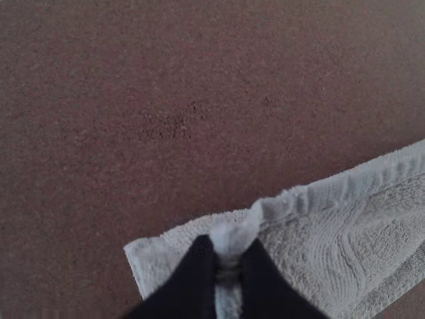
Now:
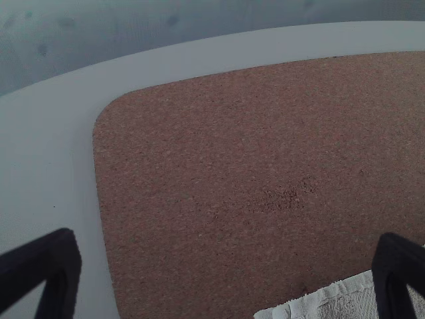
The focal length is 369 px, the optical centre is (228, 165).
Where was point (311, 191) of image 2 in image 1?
[202, 117]
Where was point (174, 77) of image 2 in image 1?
out of view
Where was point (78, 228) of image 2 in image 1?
out of view
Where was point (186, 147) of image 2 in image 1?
[59, 58]
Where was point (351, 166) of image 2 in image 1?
[254, 92]
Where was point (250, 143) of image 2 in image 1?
[132, 55]
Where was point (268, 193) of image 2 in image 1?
[148, 117]
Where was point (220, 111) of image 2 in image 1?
[103, 17]
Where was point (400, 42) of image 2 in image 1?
out of view
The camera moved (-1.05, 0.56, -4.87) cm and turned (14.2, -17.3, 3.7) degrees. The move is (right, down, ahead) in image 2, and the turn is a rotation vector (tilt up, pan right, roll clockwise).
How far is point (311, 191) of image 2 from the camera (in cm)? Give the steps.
In image 1: (202, 117)
Lens distortion: small
With the camera's turn undone = (202, 117) rotated by (-14.2, 17.3, -3.7) degrees = (315, 208)
Shift in y = 208 - 191 = 17 px
Pixels from centre = 208 - 165 = 43 px
Depth = (focal length * move down - pixels from centre * move ahead) / shift = (369 * 0.56 - 43 * (-4.87)) / 17 = (206.64 - (-209.41)) / 17 = 416.05 / 17 = 24.5 cm
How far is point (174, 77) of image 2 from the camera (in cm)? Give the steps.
In image 1: out of view, so can't triangulate
Depth by eye: about 30.0 cm
